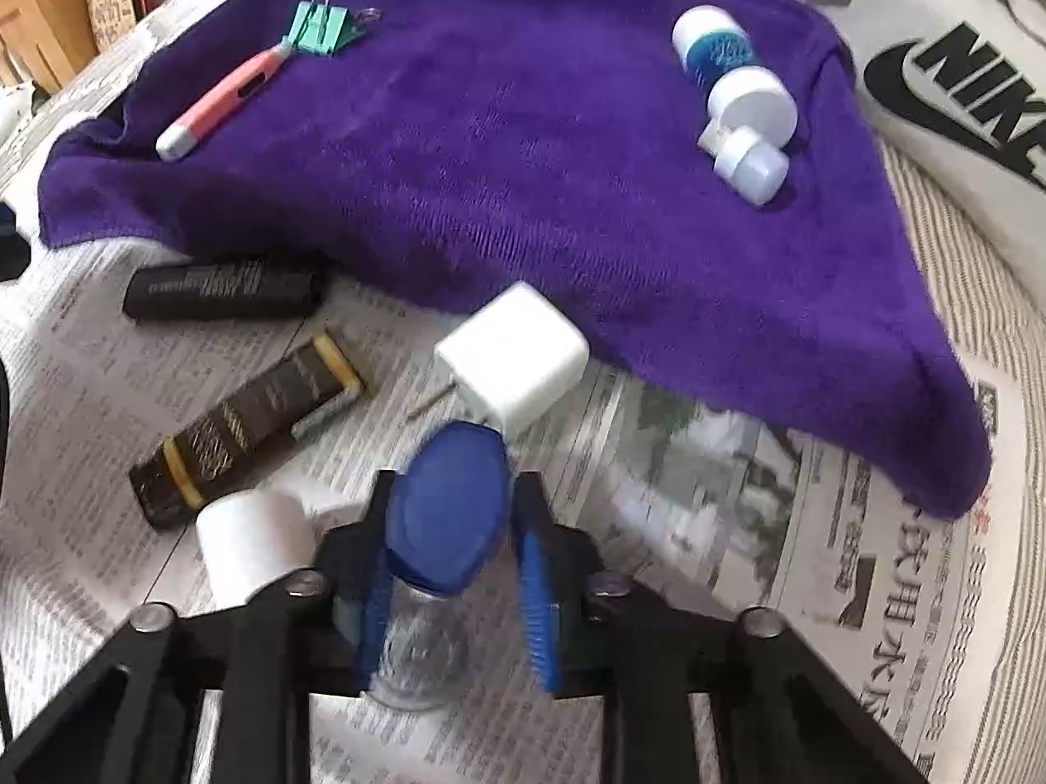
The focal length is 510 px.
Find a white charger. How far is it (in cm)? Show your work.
Pixel: (515, 366)
Endpoints: (478, 311), (552, 407)
Size in pixels = sqrt((552 - 478)**2 + (407 - 311)**2) = 121 px
Physical size ~ 2.9 cm
Distance = focal length * physical size / size in pixels = 510 * 2.9 / 121 = 12.2 cm
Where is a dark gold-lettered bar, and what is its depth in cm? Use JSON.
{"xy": [250, 428], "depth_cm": 12.9}
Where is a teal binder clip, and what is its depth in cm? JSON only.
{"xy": [322, 29], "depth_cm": 21.9}
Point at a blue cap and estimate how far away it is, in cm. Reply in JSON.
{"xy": [449, 515], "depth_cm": 9.4}
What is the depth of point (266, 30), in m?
0.24
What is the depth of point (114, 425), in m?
0.14
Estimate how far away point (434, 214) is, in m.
0.12
